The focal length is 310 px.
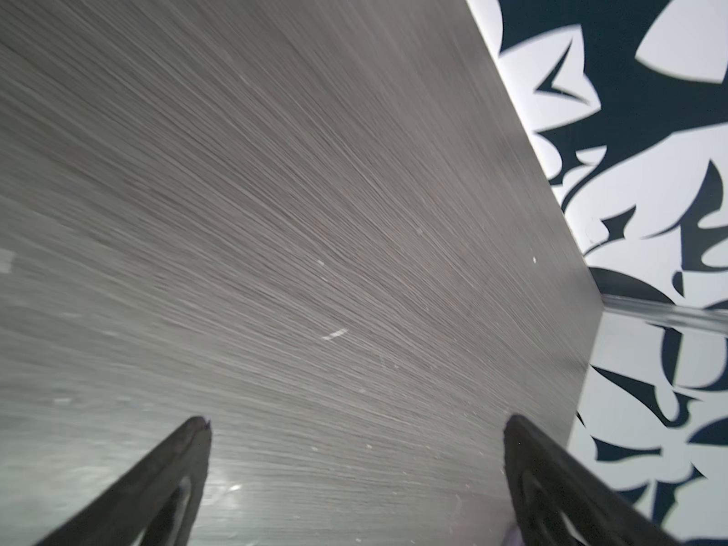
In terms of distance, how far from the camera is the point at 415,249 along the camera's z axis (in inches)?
11.75

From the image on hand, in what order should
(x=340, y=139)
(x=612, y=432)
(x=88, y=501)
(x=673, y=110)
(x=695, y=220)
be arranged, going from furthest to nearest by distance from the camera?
(x=612, y=432), (x=695, y=220), (x=673, y=110), (x=340, y=139), (x=88, y=501)

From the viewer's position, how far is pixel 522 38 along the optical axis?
1.149ft

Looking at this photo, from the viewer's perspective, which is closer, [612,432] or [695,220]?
[695,220]

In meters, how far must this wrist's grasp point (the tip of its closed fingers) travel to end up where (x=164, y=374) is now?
0.13

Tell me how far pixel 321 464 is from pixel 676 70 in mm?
502

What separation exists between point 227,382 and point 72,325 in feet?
0.28

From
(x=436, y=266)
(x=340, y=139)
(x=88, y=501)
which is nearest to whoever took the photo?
(x=88, y=501)

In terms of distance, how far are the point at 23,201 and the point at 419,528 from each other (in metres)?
0.42

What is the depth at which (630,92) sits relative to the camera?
0.36 m

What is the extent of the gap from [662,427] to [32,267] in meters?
0.94

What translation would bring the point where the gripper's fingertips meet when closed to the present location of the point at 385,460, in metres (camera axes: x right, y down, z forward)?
(0.025, 0.122, 0.208)

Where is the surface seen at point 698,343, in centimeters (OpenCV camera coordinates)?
(67.8, 13.3, 65.4)

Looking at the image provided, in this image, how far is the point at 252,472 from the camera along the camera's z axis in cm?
21.4

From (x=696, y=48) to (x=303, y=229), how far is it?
41.4 centimetres

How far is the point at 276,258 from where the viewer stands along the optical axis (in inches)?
8.18

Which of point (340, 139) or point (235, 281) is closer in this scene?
point (235, 281)

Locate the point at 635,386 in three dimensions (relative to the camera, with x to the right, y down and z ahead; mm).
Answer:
(574, 226, 681)

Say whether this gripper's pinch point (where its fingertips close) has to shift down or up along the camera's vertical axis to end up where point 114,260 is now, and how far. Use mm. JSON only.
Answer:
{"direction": "up", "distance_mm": 54}

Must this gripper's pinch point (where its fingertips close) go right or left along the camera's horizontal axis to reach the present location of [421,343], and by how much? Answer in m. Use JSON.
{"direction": "right", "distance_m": 0.063}

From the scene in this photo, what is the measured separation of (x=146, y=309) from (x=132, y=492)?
4.88 inches

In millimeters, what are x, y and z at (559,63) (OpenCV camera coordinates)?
(228, -230, 359)

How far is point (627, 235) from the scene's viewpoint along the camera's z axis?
0.56m

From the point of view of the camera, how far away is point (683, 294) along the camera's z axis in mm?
637

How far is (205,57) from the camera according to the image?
0.17 meters

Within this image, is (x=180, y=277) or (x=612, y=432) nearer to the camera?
(x=180, y=277)

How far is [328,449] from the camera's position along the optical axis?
255mm
